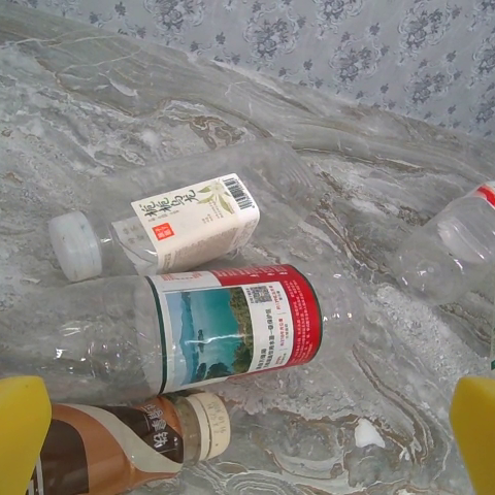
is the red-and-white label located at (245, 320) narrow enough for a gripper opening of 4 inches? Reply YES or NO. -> YES
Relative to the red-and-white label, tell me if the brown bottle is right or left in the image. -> Left
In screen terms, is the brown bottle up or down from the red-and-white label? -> Down
